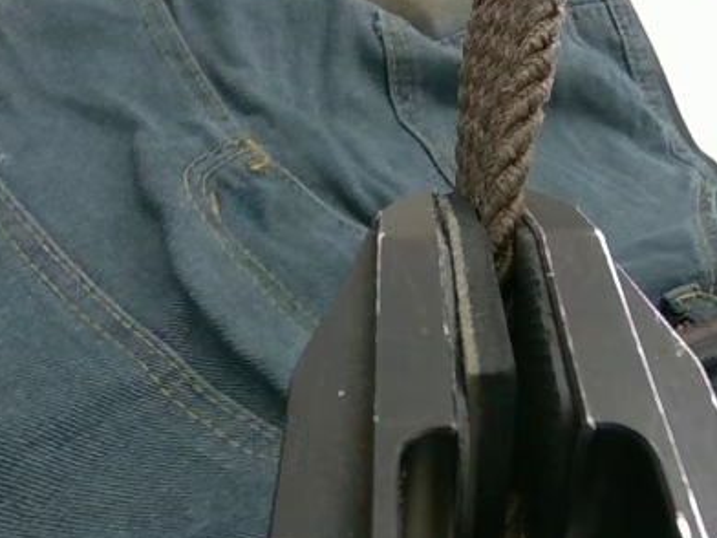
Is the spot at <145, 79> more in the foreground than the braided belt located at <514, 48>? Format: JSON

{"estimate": false}

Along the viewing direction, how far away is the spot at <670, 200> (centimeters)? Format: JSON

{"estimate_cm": 31.4}

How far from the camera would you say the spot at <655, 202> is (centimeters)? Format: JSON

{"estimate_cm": 31.0}

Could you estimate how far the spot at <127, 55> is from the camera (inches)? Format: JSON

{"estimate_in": 10.6}

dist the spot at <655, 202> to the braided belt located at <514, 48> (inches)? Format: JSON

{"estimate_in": 10.2}

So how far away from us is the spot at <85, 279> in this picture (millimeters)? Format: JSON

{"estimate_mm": 197}

